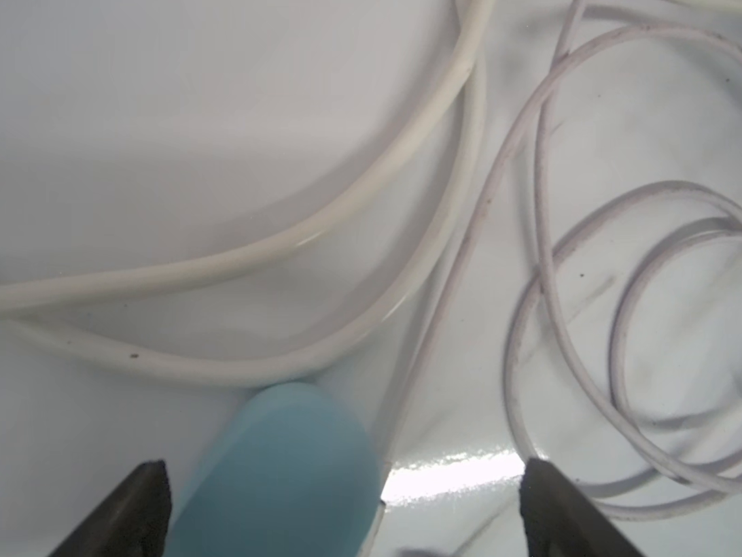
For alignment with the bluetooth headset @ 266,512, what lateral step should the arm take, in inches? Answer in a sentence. Seen from the wrist camera, the bluetooth headset @ 266,512 is offset from the fingertips by 0.7 inches to the left.
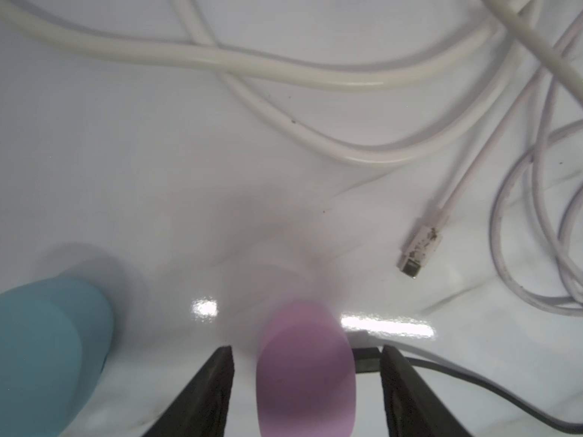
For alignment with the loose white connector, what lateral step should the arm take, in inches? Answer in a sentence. Seen from the wrist camera, the loose white connector is offset from the fingertips by 2.1 inches to the right.
